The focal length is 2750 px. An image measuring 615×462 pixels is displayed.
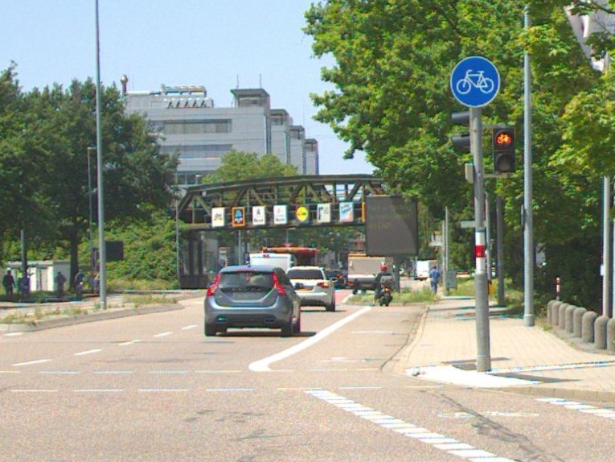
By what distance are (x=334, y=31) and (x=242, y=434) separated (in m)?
58.0

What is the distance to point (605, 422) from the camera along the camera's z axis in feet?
74.3

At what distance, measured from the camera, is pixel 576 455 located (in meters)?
18.7

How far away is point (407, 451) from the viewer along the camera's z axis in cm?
1954

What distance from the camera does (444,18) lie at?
67520 millimetres

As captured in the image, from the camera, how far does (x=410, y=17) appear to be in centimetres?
6579

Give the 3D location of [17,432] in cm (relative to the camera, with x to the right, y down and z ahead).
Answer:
(-230, 159, 2202)

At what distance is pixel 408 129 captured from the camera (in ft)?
224

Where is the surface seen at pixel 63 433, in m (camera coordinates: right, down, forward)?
(-1.94, 1.60, 22.04)

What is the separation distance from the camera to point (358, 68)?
65.9 metres

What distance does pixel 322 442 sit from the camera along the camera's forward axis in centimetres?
2059

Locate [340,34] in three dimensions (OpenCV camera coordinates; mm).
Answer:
(818, -4856, 68673)

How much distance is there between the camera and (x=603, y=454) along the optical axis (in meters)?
19.0
